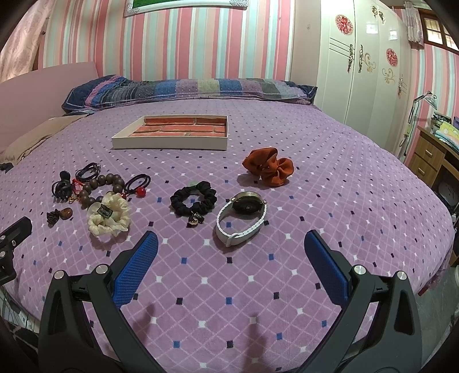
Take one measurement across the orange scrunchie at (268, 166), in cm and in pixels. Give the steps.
Real size ≈ 5.3 cm
Edge pixels: (259, 178), (277, 154)
Size in the image = sqrt((277 - 259)^2 + (178 - 154)^2) = 30 px
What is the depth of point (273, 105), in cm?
104.6
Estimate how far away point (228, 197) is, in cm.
27.7
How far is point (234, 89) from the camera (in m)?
1.185
